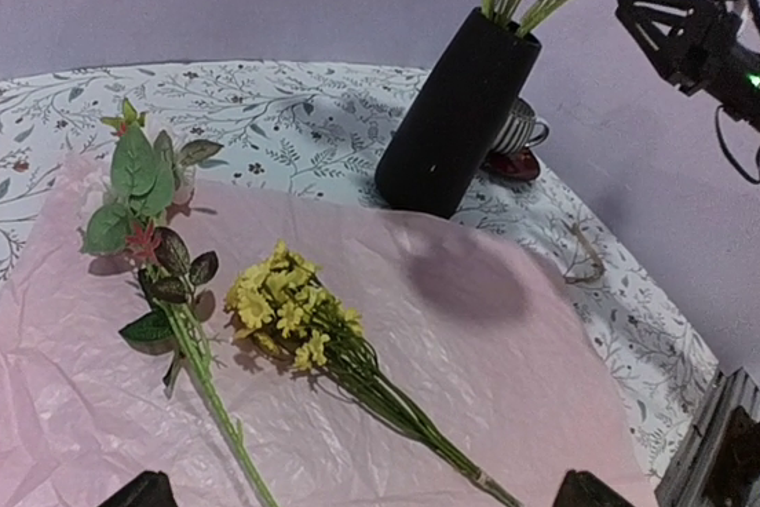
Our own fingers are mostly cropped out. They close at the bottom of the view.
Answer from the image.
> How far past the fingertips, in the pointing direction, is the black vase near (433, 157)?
37.4 cm.
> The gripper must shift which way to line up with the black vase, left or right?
Should be right.
